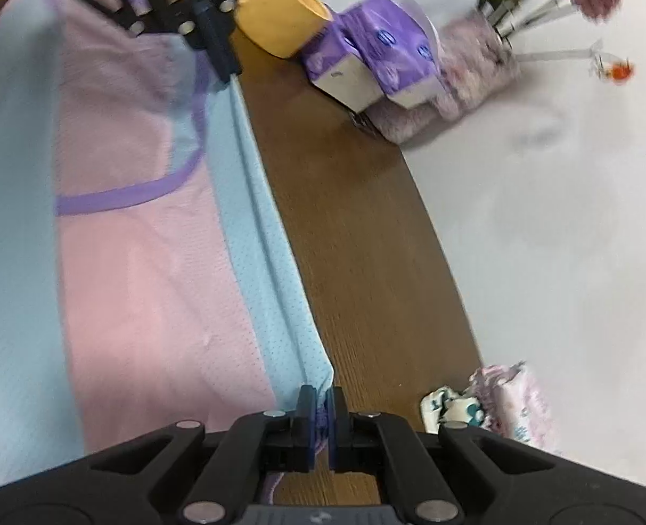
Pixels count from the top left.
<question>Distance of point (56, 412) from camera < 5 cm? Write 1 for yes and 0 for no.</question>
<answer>0</answer>
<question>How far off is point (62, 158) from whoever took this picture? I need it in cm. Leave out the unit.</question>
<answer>17.7</answer>
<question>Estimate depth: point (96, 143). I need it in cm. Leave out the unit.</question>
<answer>19.9</answer>
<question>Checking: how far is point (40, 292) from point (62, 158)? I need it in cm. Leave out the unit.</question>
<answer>8.0</answer>
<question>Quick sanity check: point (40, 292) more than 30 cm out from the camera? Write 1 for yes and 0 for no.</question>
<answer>0</answer>
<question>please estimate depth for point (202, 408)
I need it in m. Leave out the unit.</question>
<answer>0.179</answer>
